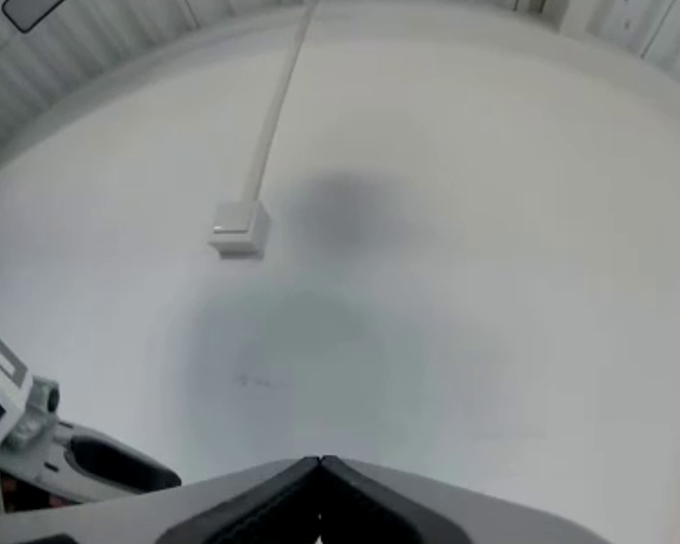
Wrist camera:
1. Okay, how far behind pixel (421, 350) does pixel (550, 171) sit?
Approximately 11.2 cm
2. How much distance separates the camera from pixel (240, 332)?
Approximately 43.0 cm
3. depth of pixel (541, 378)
Approximately 35.8 cm
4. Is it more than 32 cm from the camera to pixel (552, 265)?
Yes
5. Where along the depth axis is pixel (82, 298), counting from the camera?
Approximately 50.4 cm
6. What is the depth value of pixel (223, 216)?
Approximately 47.2 cm
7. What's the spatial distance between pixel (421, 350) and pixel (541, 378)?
Approximately 20.4 cm
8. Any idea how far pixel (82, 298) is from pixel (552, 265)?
Approximately 99.8 cm
